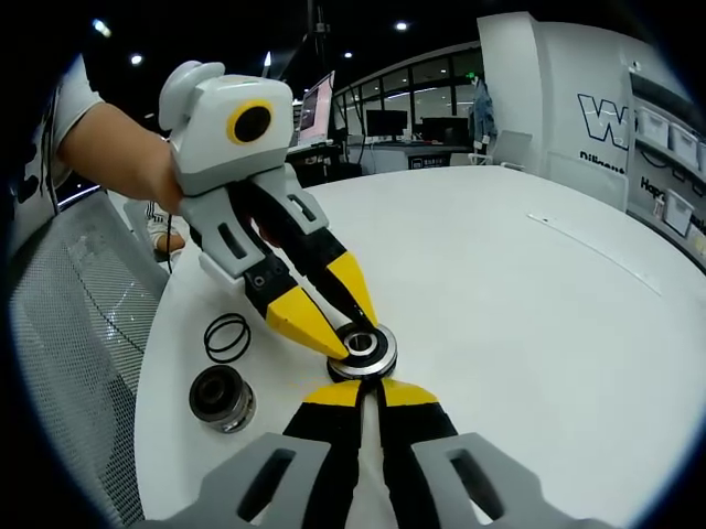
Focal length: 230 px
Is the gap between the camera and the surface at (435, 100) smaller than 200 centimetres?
no
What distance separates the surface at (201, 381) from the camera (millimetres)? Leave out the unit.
106
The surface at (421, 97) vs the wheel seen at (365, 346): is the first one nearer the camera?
no
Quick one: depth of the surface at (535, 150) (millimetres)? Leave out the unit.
1516
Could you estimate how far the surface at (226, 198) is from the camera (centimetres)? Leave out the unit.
11.1
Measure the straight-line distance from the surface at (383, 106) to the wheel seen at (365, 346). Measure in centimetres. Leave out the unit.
442.5
